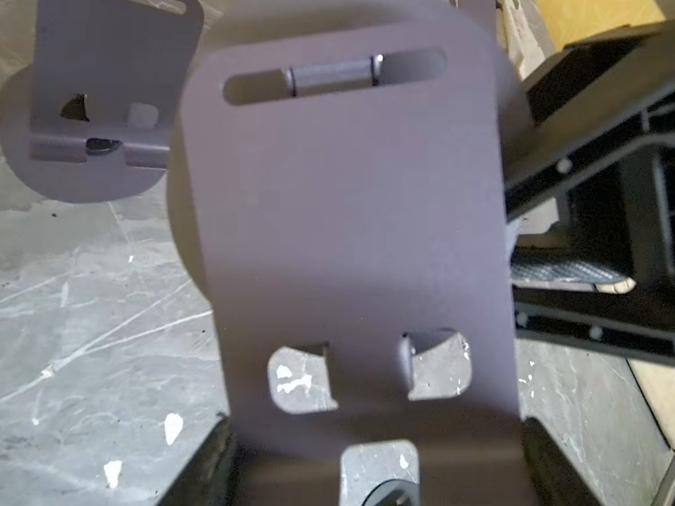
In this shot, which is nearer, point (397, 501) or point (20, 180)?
point (20, 180)

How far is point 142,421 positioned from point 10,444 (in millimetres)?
52

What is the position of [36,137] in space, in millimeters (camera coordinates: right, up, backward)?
(-131, 49, -199)

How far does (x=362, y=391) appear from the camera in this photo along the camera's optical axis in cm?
8.6

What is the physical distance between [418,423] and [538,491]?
2.2cm

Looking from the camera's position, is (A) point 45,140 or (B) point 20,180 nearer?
(A) point 45,140

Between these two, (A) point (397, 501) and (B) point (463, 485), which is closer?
(B) point (463, 485)

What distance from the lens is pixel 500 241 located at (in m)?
0.08

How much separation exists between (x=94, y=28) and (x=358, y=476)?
10.68 inches

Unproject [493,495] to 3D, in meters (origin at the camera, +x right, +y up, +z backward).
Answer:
(0.028, -0.039, -0.081)

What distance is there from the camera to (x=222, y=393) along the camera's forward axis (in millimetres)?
264

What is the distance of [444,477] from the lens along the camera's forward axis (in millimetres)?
84

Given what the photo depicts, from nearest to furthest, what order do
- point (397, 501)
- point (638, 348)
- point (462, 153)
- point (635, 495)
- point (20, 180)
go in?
1. point (462, 153)
2. point (638, 348)
3. point (20, 180)
4. point (397, 501)
5. point (635, 495)

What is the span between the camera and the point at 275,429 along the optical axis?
89mm

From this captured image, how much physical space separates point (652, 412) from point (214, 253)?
616mm

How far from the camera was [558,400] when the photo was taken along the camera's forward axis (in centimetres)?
43.0

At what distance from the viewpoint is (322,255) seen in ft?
0.27

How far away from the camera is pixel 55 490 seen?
21.8 centimetres

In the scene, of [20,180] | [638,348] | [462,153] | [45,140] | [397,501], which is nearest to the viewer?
[462,153]

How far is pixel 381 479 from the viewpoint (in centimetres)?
30.8

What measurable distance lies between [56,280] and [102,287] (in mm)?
20

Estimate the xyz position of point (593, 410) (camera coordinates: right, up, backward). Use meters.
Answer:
(0.263, -0.148, -0.459)

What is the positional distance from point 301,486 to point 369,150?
0.06 m
